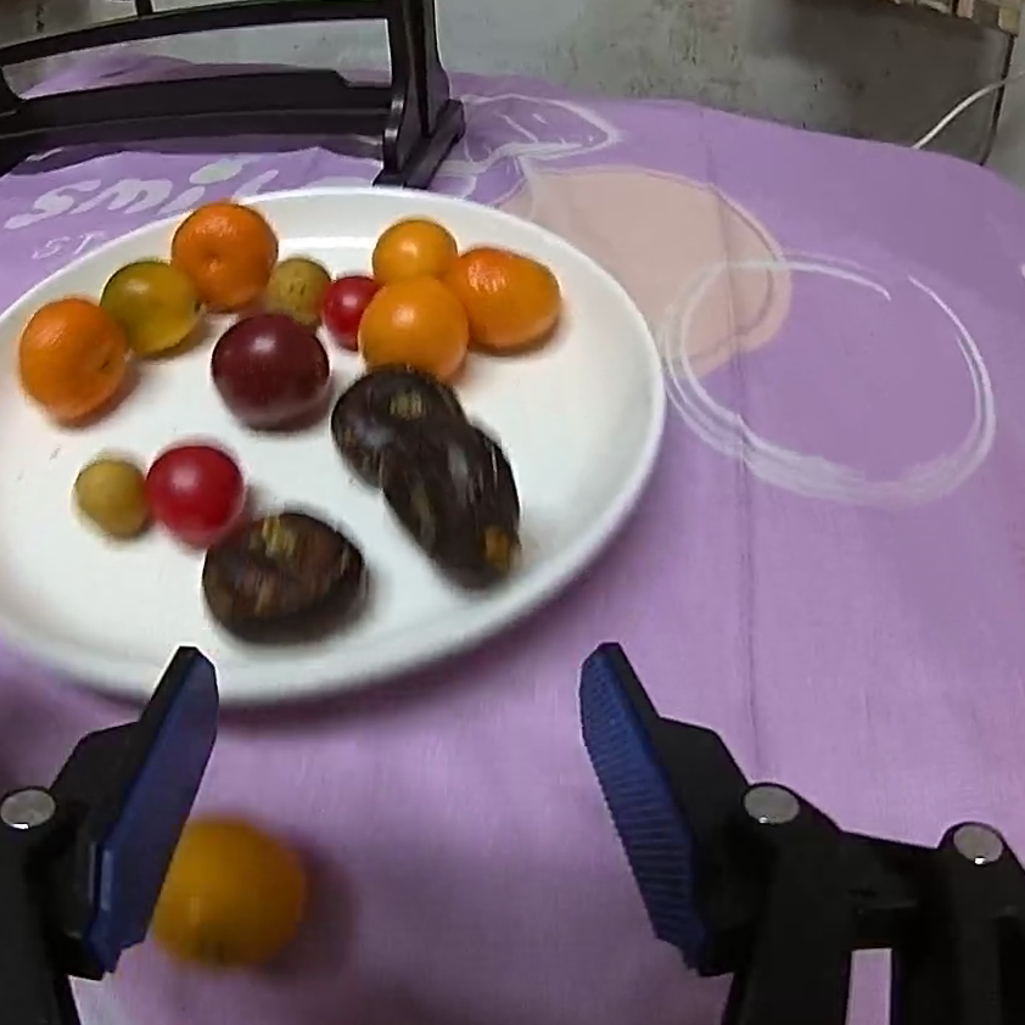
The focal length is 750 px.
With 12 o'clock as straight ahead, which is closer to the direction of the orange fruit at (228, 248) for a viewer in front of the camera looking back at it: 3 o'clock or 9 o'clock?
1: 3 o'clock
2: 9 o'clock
1

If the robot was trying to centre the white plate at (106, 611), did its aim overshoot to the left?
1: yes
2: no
2

